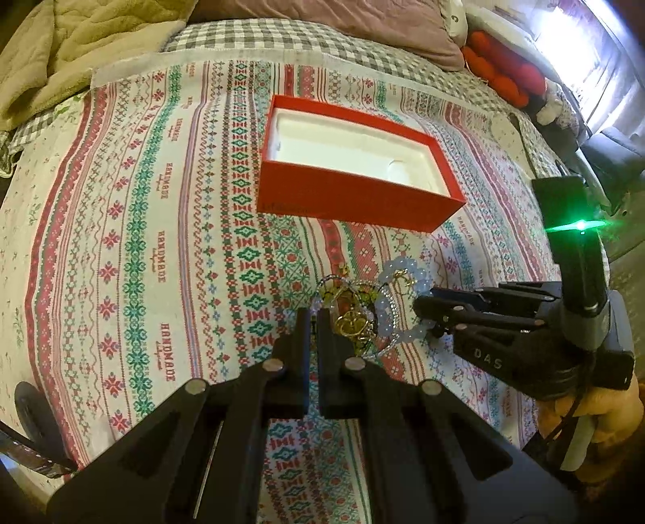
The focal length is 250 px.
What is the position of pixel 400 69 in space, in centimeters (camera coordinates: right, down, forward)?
(16.7, -35.0, 35.2)

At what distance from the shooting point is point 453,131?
33.9 cm

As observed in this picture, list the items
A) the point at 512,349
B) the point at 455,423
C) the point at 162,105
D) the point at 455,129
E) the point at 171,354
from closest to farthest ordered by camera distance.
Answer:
1. the point at 455,423
2. the point at 512,349
3. the point at 171,354
4. the point at 162,105
5. the point at 455,129

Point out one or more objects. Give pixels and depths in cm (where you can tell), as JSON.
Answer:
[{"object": "red box", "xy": [355, 173]}, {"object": "pale blue bead bracelet", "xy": [403, 306]}, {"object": "cloth", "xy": [161, 241], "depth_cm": 16.1}, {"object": "mauve pillow", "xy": [363, 24]}, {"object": "beige quilt", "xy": [72, 48]}, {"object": "checked sheet", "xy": [258, 36]}]

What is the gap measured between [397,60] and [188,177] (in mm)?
454

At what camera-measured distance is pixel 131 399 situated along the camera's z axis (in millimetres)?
112

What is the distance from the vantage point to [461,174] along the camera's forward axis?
0.294m

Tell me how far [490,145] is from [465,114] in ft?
0.265

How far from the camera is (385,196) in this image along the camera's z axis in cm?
18.0

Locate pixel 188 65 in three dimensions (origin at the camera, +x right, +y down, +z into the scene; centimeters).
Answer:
(-16.2, -24.7, 22.4)

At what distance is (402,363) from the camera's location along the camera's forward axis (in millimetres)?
171

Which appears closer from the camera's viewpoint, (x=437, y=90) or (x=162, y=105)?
(x=162, y=105)

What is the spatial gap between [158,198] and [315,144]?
139mm

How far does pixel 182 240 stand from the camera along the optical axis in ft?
0.542

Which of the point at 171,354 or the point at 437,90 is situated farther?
the point at 437,90

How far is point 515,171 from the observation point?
361 millimetres

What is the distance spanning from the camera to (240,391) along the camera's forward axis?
0.211 feet

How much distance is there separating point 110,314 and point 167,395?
0.071 m
